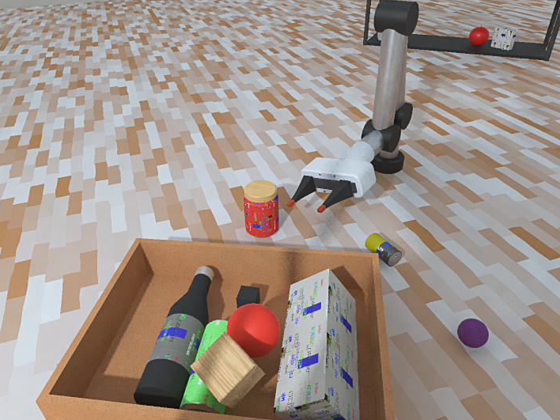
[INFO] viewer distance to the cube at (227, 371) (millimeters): 480
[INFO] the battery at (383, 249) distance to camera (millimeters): 771
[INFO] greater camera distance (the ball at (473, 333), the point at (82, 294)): point at (82, 294)
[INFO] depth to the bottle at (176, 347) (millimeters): 564
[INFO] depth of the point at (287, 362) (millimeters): 534
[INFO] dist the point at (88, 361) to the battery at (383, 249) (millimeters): 497
